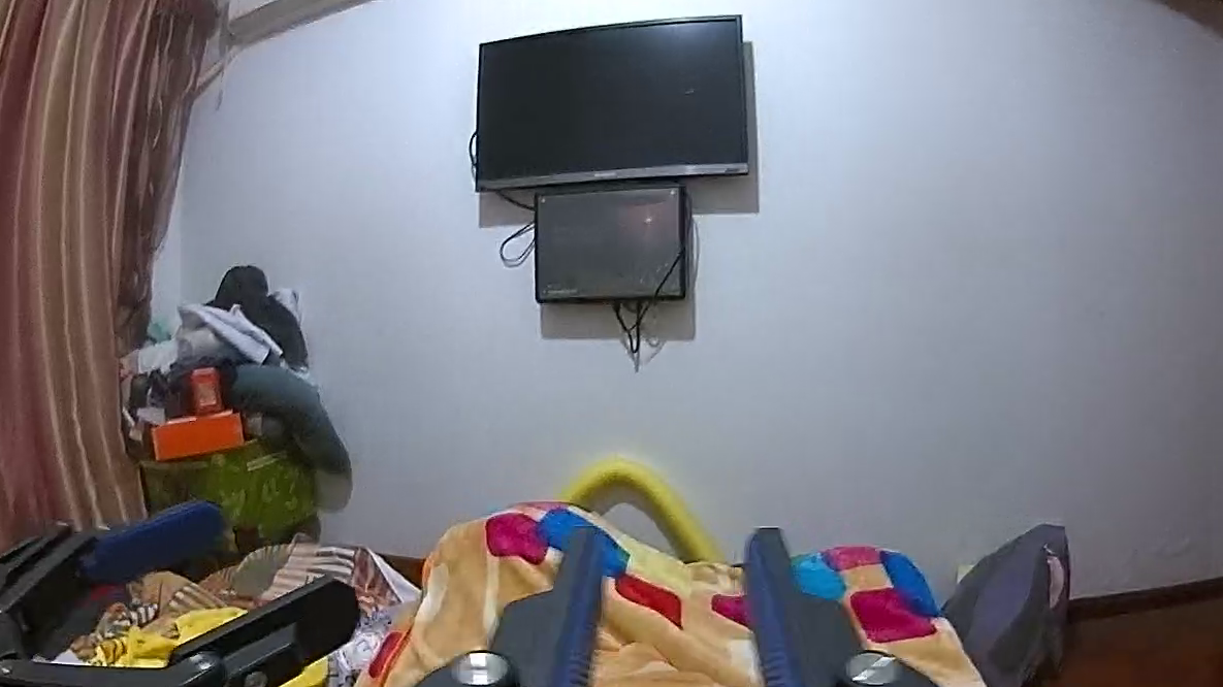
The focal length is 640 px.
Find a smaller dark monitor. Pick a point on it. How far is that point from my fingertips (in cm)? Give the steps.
Where the fingertips would meet: pixel (668, 567), depth ≈ 12.9 cm
Smaller dark monitor: pixel (602, 241), depth ≈ 158.1 cm
Forward = object depth - fingertip depth = 158.1 - 12.9 = 145.2 cm
Right of the fingertips ≈ -15.6 cm
Down from the fingertips ≈ -41.4 cm
Total distance = sqrt(forward^2 + right^2 + down^2) = sqrt(145.2^2 + (-15.6)^2 + (-41.4)^2) = 151.8 cm
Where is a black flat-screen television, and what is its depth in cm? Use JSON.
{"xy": [642, 97], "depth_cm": 151.5}
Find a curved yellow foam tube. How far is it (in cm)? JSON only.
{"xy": [676, 521], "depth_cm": 168.0}
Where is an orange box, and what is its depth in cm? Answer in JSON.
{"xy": [183, 437], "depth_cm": 136.9}
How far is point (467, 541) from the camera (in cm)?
90.6
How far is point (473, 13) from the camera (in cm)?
161.8
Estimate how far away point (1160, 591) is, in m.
1.536
